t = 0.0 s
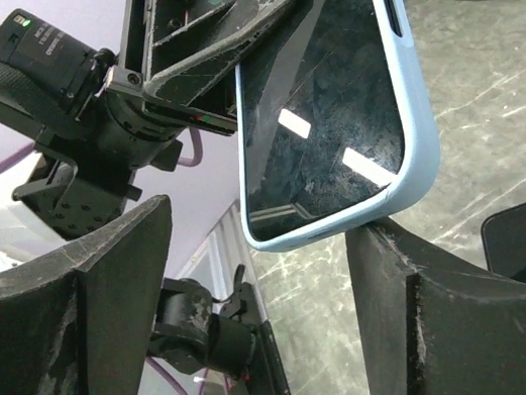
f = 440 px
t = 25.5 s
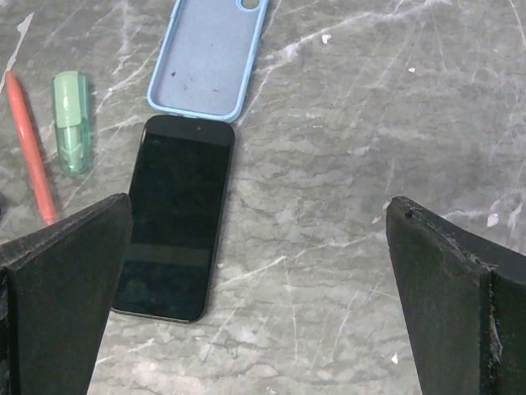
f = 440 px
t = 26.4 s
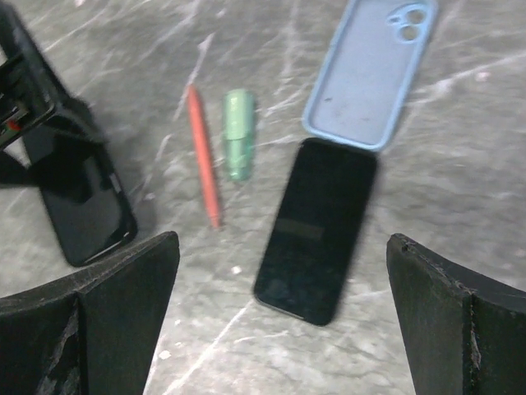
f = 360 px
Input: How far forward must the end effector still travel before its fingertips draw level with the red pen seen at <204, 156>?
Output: 6.1 inches
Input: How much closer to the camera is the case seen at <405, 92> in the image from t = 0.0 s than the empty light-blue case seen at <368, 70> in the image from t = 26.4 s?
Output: 8.5 inches
